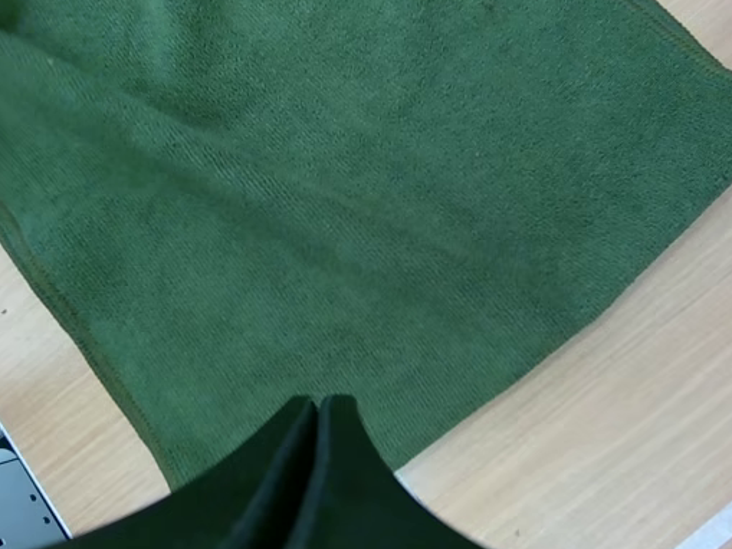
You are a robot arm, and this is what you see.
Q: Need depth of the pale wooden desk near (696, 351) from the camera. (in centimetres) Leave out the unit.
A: 26.0
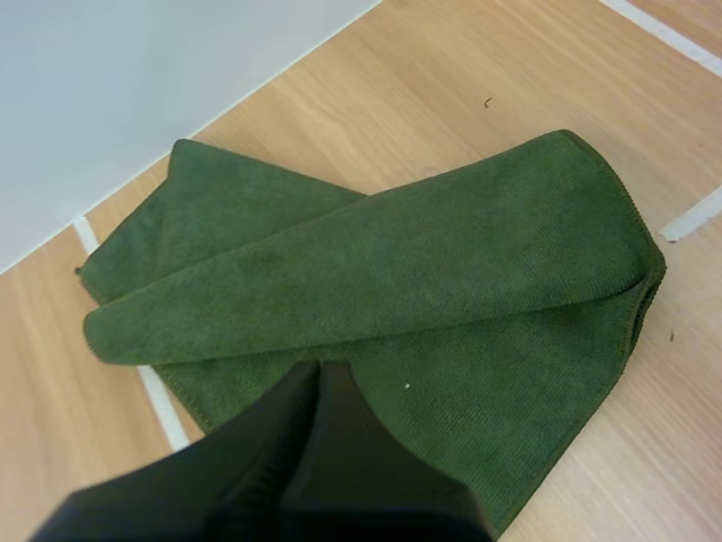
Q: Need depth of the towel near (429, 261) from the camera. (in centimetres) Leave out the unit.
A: 27.0
